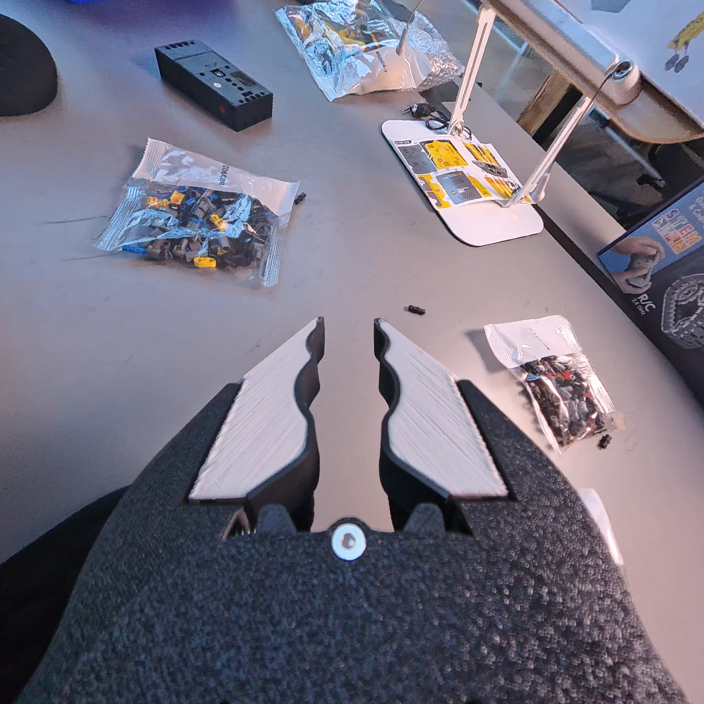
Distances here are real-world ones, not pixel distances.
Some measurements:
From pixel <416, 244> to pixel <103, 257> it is 27.7 cm.
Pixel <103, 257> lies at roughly 21.7 cm from the camera.
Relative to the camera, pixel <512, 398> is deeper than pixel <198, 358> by 6.3 cm.
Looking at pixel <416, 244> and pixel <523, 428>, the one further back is pixel <416, 244>.
